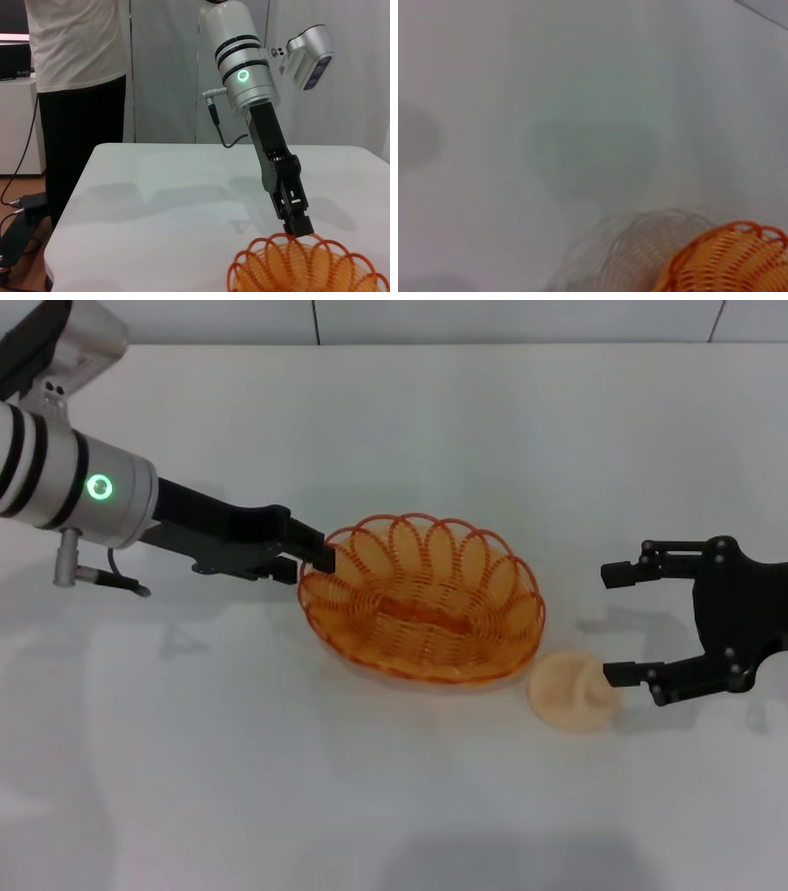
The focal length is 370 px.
Query: the depth at the point at (407, 120)?
[A] 11.6 cm [B] 18.0 cm
Result: B
Query: Can you tell me whether the point at (599, 69) or the point at (673, 56) is closer to the camera?
[A] the point at (673, 56) [B] the point at (599, 69)
Result: B
Query: Which is the more faraway one, the point at (421, 126) or the point at (733, 23)?
[A] the point at (733, 23) [B] the point at (421, 126)
Result: A
Query: does the camera sit more than 9 cm from the point at (411, 191)
[A] Yes [B] No
Result: A
Query: Could you estimate how far the point at (422, 64) is from the camera?
[A] 19.2 cm [B] 35.4 cm [C] 10.4 cm
Result: A
